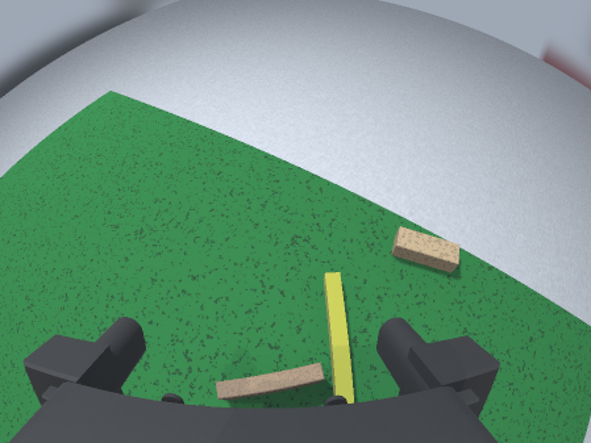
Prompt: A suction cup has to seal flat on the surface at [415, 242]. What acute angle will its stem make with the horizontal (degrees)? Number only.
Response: 89

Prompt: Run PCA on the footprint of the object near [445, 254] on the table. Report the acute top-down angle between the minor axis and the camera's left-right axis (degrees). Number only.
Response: 70

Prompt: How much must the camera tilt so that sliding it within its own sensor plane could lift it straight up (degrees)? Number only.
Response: 54

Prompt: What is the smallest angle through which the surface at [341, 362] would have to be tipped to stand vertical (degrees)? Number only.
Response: 89

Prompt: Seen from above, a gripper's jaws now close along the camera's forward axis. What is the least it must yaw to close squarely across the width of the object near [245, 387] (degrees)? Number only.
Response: 14

